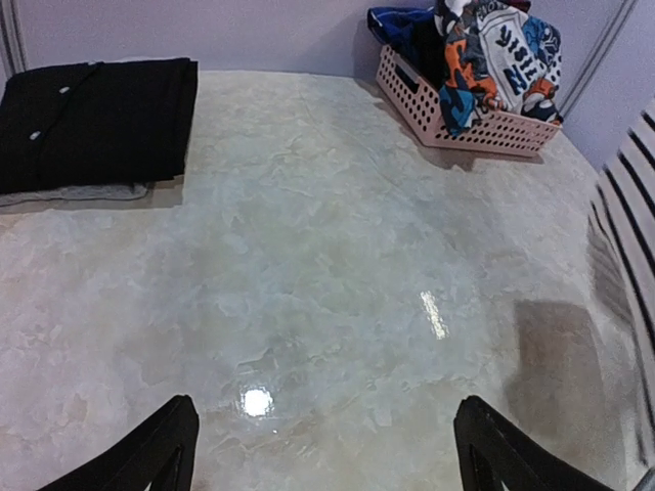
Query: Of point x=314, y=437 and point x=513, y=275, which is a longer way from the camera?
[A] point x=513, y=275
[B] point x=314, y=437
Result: A
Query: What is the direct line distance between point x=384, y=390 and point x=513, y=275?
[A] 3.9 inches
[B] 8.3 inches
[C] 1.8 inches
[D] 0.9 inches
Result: B
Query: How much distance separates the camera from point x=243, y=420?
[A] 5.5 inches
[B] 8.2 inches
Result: B
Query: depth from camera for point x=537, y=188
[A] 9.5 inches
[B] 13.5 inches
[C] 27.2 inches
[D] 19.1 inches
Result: D
